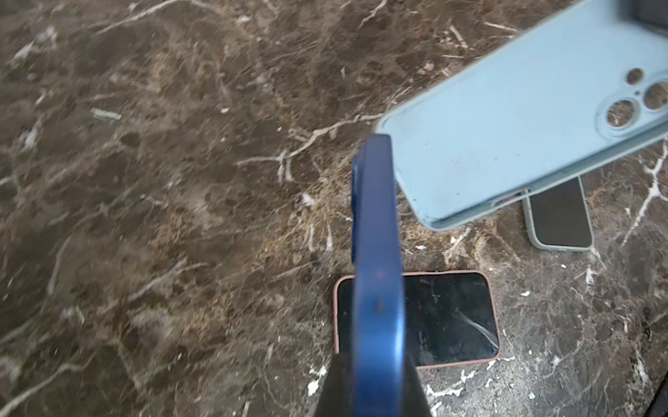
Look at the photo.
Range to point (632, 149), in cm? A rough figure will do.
16 cm
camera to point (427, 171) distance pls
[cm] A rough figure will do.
20 cm
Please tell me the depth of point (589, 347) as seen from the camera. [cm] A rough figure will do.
34 cm
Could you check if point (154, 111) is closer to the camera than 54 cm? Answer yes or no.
yes
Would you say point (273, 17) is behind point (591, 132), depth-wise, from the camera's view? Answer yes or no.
yes
